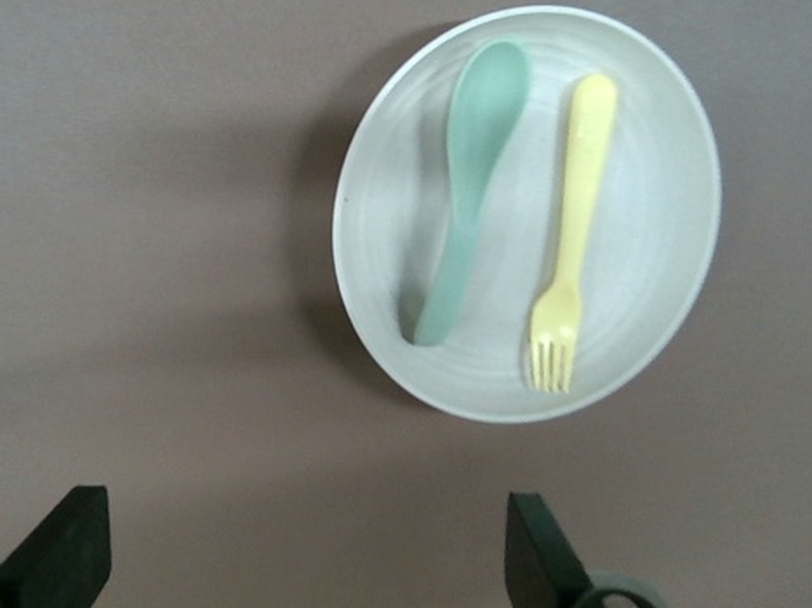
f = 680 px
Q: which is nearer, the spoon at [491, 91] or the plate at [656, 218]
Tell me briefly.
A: The spoon is closer.
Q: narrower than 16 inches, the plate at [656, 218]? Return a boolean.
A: true
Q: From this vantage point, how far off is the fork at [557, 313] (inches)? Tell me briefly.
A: Approximately 14.0 inches.
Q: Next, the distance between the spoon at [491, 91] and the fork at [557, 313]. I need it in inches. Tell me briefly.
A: Close to 4.8 inches.
